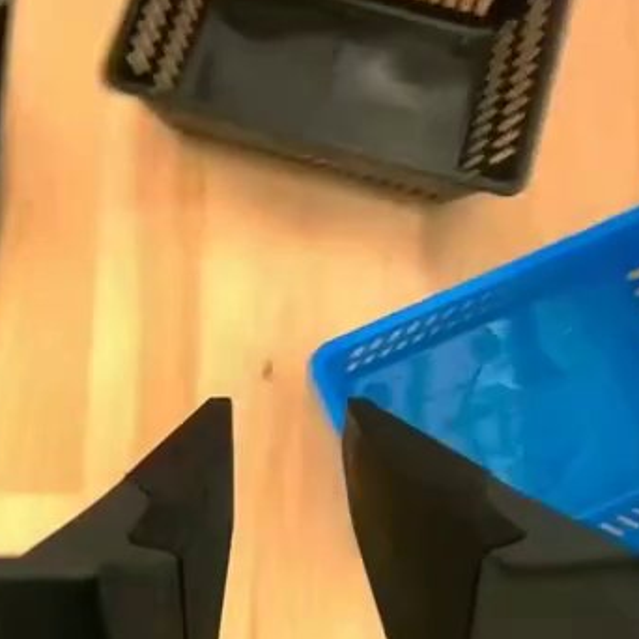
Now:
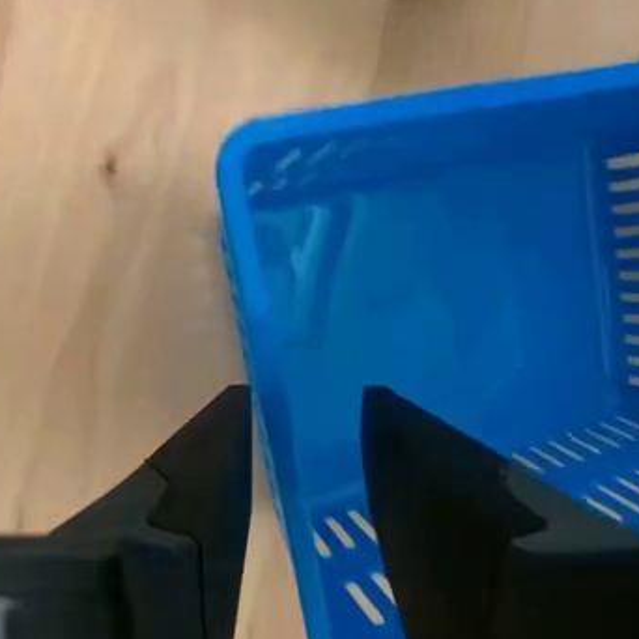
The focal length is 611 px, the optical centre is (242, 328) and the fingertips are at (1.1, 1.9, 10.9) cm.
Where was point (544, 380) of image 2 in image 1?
out of view
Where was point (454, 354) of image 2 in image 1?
[547, 445]
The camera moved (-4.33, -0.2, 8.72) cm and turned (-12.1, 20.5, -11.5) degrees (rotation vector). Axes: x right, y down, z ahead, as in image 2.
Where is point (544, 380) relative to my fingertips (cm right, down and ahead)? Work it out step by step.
In image 1: out of view, so can't triangulate
Depth ≈ 19.6 cm
Right of the camera = (x − centre x) × depth ÷ focal length = (544 − 242) × 19.6 ÷ 611 = 9.7 cm
Down from the camera = (y − centre y) × depth ÷ focal length = (380 − 328) × 19.6 ÷ 611 = 1.7 cm
From the fingertips = (right, down, depth) − fingertips = (9.7, 1.7, 19.6) − (1.1, 1.9, 10.9) = (8.6, -0.2, 8.7) cm
Between the fingers? no
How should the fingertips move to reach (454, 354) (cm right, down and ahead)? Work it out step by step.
In image 1: (547, 445)
Lens distortion: small
Corrected for the turn = (547, 445) rotated by (12.1, -20.5, 11.5) degrees = (290, 340)
Parallax in x = 290 − 454 = -164 px
Pixels from centre = 290 − 242 = 48 px
Depth = (focal length × move right − pixels from centre × move ahead) ÷ parallax = (611 × (-4.33) − 48 × 8.72) ÷ (-164) = (-2645.63 − 418.56) ÷ (-164) = -3064.19 ÷ (-164) = 18.7 cm
Right of the camera = (x − centre x) × depth ÷ focal length = (454 − 242) × 18.7 ÷ 611 = 6.5 cm
Down from the camera = (y − centre y) × depth ÷ focal length = (354 − 328) × 18.7 ÷ 611 = 0.8 cm
From the fingertips = (right, down, depth) − fingertips = (6.5, 0.8, 18.7) − (1.1, 1.9, 10.9) = (5.4, -1.1, 7.8) cm
Between the fingers? no
